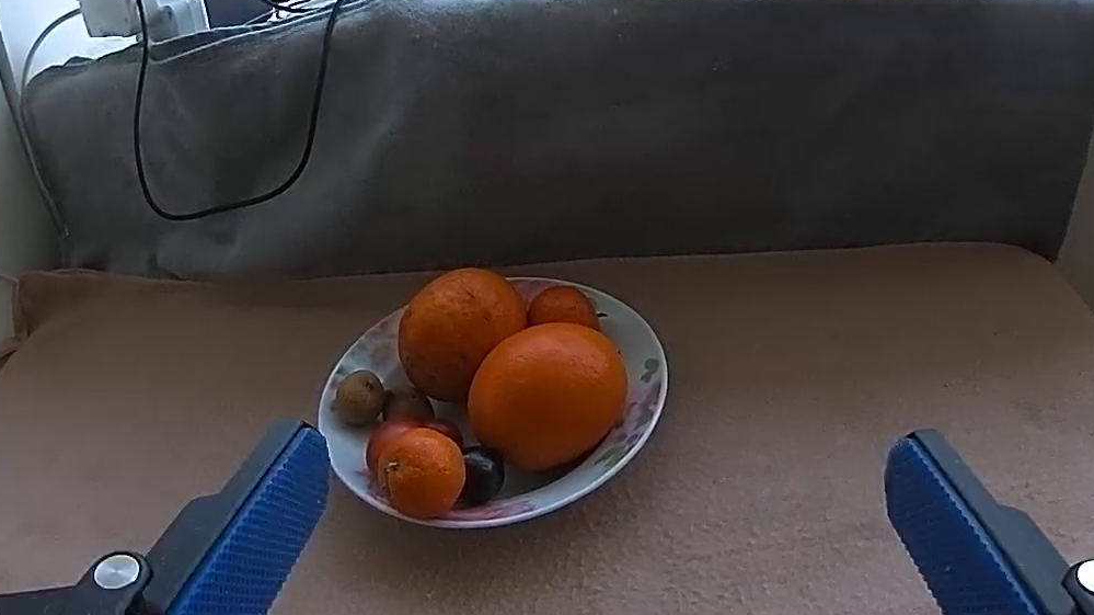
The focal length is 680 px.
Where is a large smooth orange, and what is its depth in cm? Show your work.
Position in the image: (552, 385)
Edges: (500, 453), (597, 330)
Span in pixels = √((597 − 500)² + (453 − 330)²) = 157 px
Actual span ≈ 7.1 cm
Depth = focal length × actual span / span in pixels = 680 × 7.1 / 157 = 30.8 cm
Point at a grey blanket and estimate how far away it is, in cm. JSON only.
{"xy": [716, 112], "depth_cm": 37.9}
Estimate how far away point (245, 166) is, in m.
0.412
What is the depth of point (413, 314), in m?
0.322
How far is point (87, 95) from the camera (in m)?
0.410
